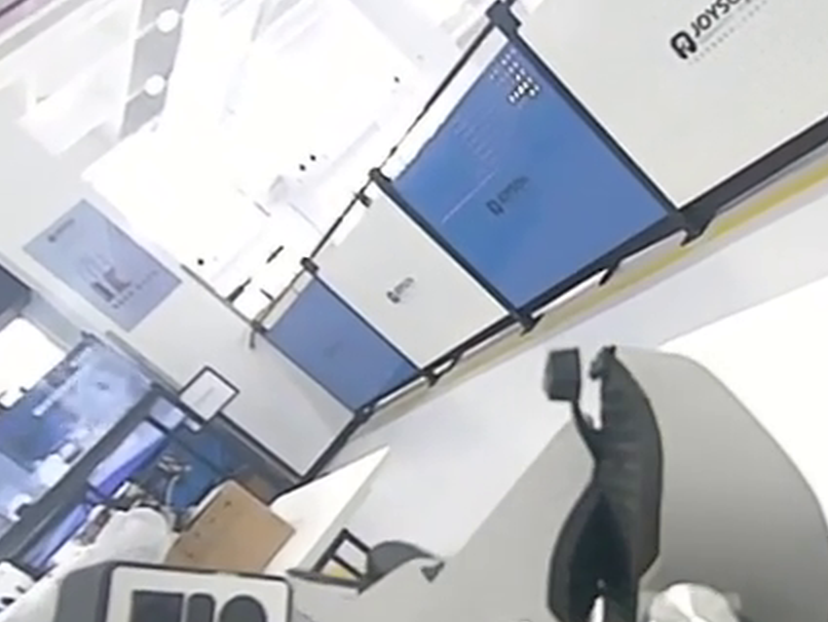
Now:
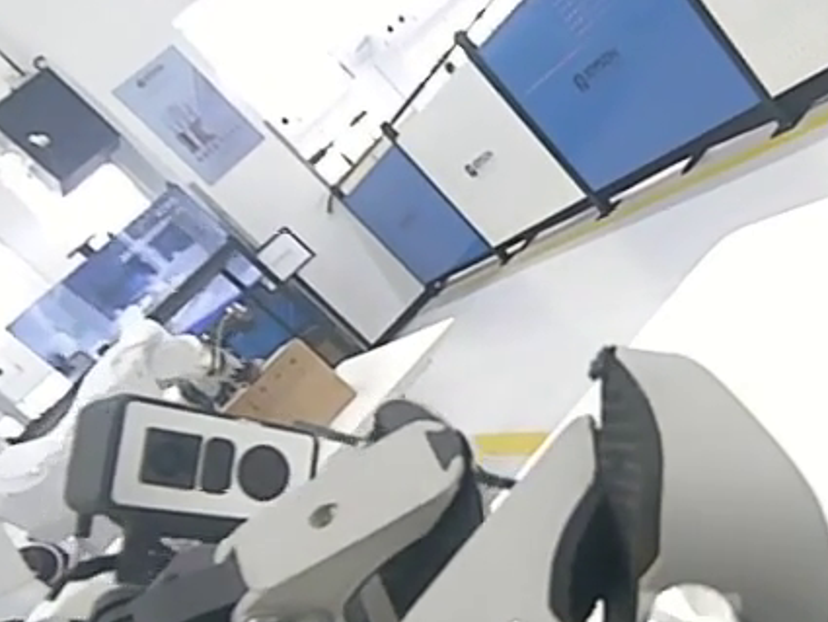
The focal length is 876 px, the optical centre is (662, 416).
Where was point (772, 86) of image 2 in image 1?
[677, 199]
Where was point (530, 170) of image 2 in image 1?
[452, 293]
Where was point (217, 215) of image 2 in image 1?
[136, 361]
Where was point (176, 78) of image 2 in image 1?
[88, 231]
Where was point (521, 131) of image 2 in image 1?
[440, 256]
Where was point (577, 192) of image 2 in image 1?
[500, 310]
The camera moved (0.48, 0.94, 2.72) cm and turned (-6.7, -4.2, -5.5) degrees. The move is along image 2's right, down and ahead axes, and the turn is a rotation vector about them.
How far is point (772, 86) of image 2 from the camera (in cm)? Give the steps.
In image 1: (677, 199)
Lens distortion: small
Without the rotation = (677, 199) rotated by (6.7, 4.2, 5.5) degrees = (770, 91)
Parallax in y = 91 - 86 = 5 px, too small to triangulate
Estimated depth ≈ 293.6 cm
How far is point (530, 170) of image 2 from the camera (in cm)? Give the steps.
In image 1: (452, 293)
Lens distortion: small
Without the rotation = (452, 293) rotated by (6.7, 4.2, 5.5) degrees = (532, 172)
Parallax in x = 532 - 530 = 2 px, too small to triangulate
Estimated depth ≈ 400.2 cm
